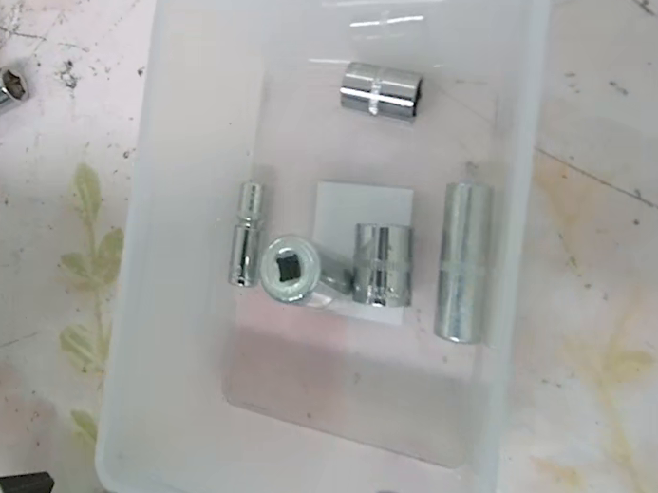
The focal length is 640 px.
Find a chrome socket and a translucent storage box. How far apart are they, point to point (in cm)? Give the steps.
Chrome socket: at (382, 242), depth ≈ 22.6 cm
Translucent storage box: at (274, 412), depth ≈ 24.4 cm
Offset across the image ≈ 7.2 cm
Depth offset = 24.4 − 22.6 = 1.8 cm
Straight-line distance = √(offset across the image² + depth offset²) = √(7.2² + 1.8²) = 7.4 cm
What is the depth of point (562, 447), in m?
0.206
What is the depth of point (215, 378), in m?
0.254
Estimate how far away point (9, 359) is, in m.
0.298
